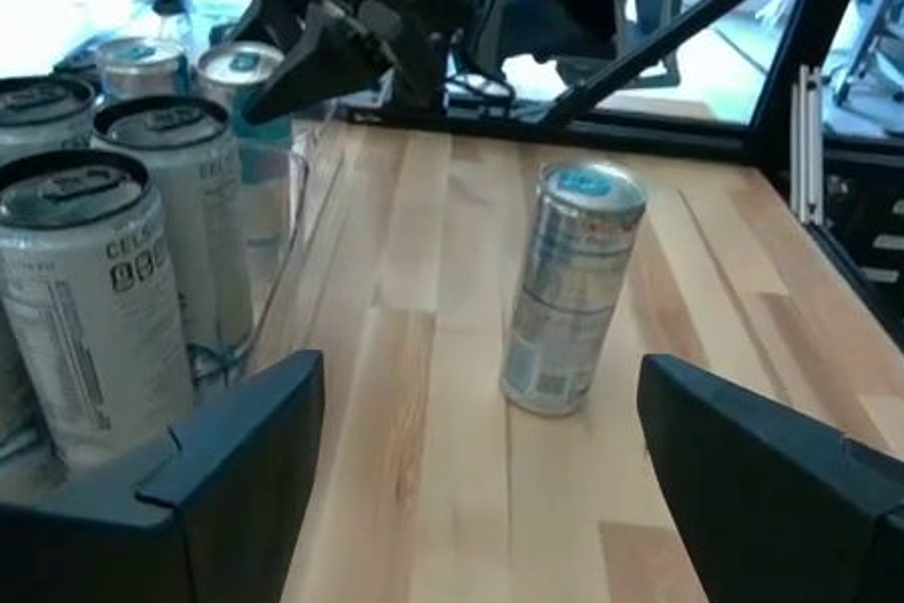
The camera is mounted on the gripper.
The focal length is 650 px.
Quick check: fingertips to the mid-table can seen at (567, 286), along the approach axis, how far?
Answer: 8.0in
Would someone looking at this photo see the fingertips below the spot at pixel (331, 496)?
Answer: no
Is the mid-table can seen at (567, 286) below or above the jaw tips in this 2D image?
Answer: above
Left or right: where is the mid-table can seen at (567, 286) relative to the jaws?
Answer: right
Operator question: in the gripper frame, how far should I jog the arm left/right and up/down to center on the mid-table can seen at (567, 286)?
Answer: right: 2.3in, down: 2.4in
